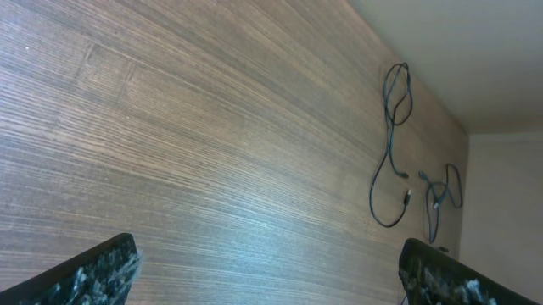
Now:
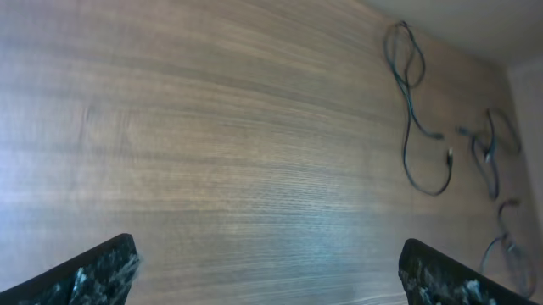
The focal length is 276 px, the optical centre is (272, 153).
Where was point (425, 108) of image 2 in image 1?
[400, 148]
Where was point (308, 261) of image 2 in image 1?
[264, 260]
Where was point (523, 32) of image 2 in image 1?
[494, 108]
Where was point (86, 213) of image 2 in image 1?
[60, 158]
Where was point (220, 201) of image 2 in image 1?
[200, 182]
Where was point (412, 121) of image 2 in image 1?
[388, 156]
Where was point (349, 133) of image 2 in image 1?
[333, 151]
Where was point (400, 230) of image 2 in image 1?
[349, 251]
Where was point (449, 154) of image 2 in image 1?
[407, 194]
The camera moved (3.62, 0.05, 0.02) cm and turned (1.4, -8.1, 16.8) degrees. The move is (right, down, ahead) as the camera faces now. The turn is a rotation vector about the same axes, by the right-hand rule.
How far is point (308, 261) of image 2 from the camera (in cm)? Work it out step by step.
In image 1: (264, 260)
Lens distortion: small
Corrected for the turn = (264, 260) rotated by (-1.4, 8.1, -16.8) degrees = (336, 261)
Parallax in x = 336 - 308 = 28 px
Pixels from centre = 336 - 272 = 64 px
Depth = (focal length * move right - pixels from centre * move ahead) / parallax = (276 * 3.62 - 64 * 0.02) / 28 = (999.12 - 1.28) / 28 = 997.84 / 28 = 35.6 cm
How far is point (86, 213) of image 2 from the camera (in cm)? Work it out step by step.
In image 1: (60, 158)
Lens distortion: small
Corrected for the turn = (60, 158) rotated by (-1.4, 8.1, -16.8) degrees = (125, 214)
Parallax in x = 125 - 86 = 39 px
Pixels from centre = 125 - 272 = -147 px
Depth = (focal length * move right - pixels from centre * move ahead) / parallax = (276 * 3.62 - (-147) * 0.02) / 39 = (999.12 - (-2.94)) / 39 = 1002.06 / 39 = 25.7 cm
